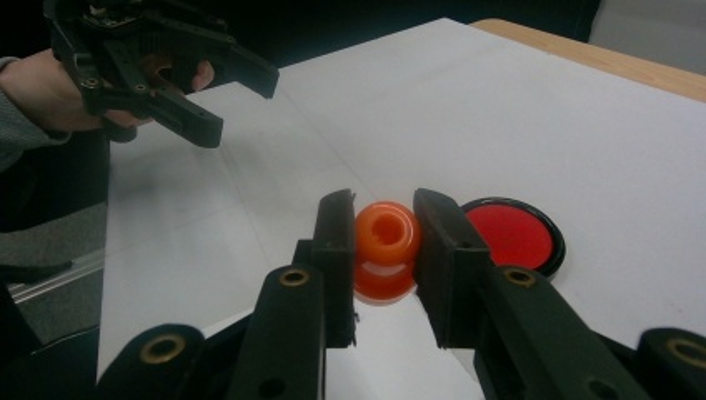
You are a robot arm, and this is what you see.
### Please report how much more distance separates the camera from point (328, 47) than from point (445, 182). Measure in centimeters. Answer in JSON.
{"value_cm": 30.9}

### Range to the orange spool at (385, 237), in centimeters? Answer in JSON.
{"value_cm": 9.6}

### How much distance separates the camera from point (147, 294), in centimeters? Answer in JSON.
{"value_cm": 23.7}

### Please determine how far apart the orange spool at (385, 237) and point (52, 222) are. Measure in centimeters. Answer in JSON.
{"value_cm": 167.7}

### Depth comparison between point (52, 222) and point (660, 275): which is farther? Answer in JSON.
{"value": "point (52, 222)"}

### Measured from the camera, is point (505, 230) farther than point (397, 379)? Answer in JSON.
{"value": true}

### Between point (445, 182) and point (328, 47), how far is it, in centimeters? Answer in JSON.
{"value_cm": 40.4}

